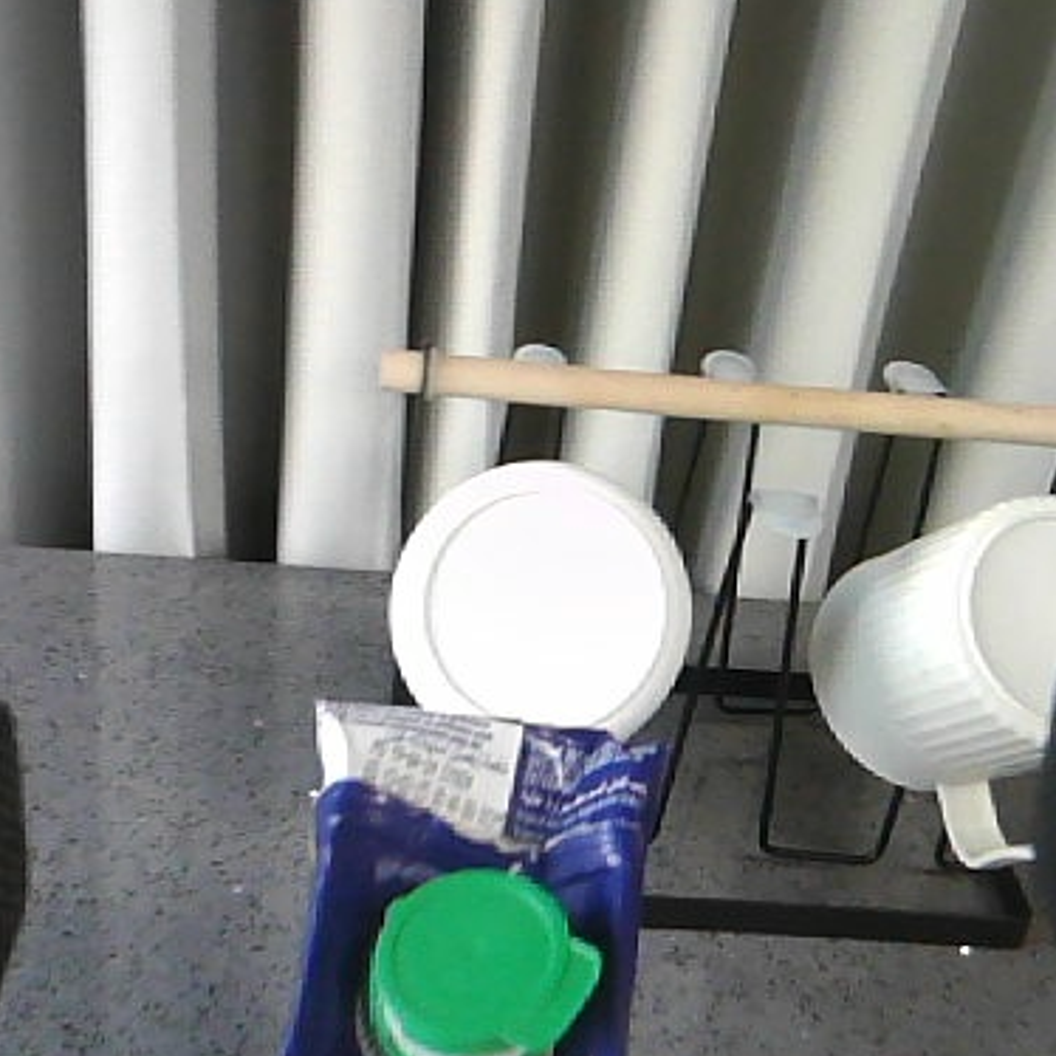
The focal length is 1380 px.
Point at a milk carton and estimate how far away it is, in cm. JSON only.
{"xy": [475, 952], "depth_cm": 21.5}
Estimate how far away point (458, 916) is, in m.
0.22
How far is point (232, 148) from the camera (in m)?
0.57
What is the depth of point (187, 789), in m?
0.51
